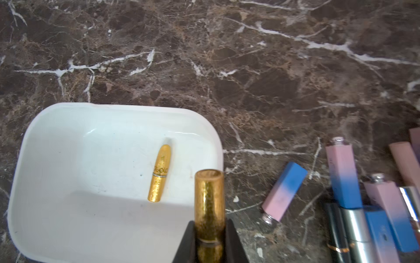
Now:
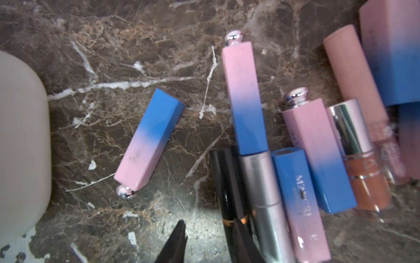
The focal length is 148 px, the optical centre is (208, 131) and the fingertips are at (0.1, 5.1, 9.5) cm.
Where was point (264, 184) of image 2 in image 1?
[360, 228]
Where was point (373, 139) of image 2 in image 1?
out of view
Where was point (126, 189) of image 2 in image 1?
[269, 218]
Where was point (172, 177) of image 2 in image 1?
[289, 214]
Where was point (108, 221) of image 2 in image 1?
[244, 238]
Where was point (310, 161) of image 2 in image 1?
[388, 217]
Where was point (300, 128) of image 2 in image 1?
[381, 197]
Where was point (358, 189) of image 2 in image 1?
[418, 238]
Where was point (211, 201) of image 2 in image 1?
[315, 233]
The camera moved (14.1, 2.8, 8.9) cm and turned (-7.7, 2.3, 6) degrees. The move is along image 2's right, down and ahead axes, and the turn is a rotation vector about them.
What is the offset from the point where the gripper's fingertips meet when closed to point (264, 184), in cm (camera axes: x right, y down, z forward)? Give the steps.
Same point in image 1: (360, 228)
Lens distortion: small
Corrected for the turn = (360, 228) rotated by (7.7, -2.3, -6) degrees = (346, 185)
Parallax in x = 346 - 264 = 82 px
Pixels from centre = 346 - 208 = 138 px
Depth = (focal length * move right - pixels from centre * move ahead) / parallax = (148 * 14.1 - 138 * 8.9) / 82 = (2086.8 - 1228.2) / 82 = 858.6 / 82 = 10.5 cm
Right of the camera ~ 4.0 cm
Down from the camera ~ 3.5 cm
Offset = (right, down, depth) - fingertips = (4.0, 3.5, 10.5) - (0.1, 5.1, 9.5) = (3.9, -1.6, 1.0) cm
If I closed now, would that point be between the fingertips? no
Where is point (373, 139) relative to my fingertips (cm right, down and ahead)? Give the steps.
Same point in image 1: out of view, so can't triangulate
Depth ~ 9.8 cm
Right of the camera ~ 11.0 cm
Down from the camera ~ 0.4 cm
Offset = (right, down, depth) - fingertips = (11.0, 0.4, 9.8) - (0.1, 5.1, 9.5) = (10.9, -4.7, 0.3) cm
If I closed now, would that point be between the fingertips? no
